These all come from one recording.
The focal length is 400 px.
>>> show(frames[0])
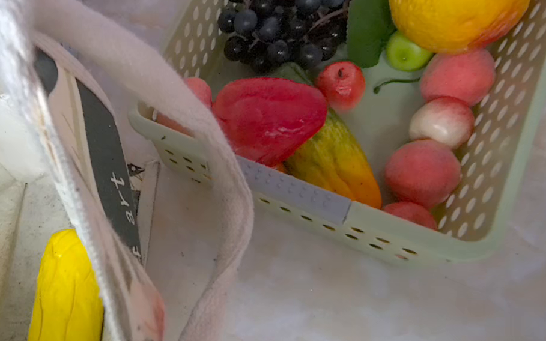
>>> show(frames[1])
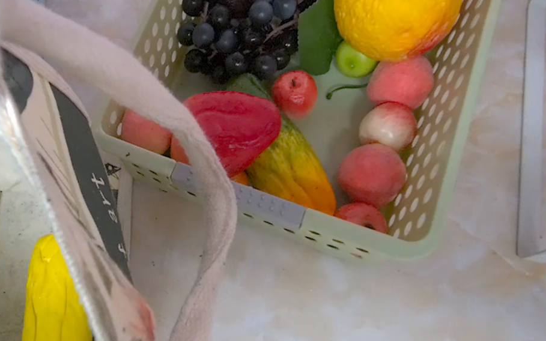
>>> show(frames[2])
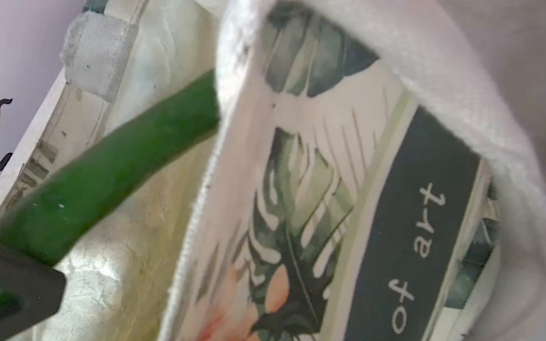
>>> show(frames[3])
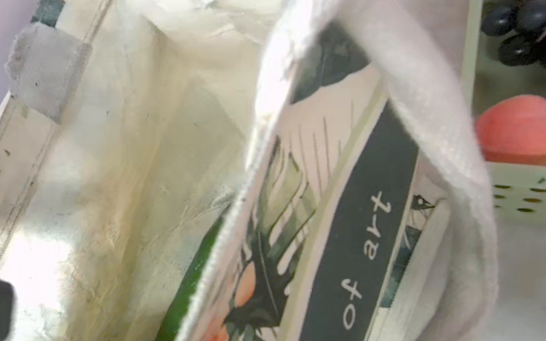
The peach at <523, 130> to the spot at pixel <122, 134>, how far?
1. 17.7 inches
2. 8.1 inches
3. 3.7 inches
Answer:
2
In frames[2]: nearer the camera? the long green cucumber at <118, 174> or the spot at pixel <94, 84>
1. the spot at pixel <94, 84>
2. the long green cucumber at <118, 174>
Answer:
2
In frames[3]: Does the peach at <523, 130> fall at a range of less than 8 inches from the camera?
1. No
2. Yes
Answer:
1
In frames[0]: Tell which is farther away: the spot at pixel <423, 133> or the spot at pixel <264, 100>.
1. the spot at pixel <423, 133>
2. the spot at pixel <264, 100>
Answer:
1
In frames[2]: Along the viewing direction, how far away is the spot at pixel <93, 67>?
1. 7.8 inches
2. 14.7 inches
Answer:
1
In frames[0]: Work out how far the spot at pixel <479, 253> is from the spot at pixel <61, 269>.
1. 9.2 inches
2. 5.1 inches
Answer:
1
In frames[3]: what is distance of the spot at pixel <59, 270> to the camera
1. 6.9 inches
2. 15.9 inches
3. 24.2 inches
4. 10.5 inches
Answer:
1
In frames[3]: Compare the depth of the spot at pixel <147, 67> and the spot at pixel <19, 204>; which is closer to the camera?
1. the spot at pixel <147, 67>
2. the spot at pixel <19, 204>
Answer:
2
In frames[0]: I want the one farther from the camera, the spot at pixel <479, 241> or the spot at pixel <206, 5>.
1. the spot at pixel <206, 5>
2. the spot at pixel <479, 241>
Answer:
1
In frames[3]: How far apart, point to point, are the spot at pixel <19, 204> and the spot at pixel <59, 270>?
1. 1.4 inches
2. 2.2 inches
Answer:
1
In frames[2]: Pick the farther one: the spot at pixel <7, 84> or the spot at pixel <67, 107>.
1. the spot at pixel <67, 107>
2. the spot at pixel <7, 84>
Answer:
2
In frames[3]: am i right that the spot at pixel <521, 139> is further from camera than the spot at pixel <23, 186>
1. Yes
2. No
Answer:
1
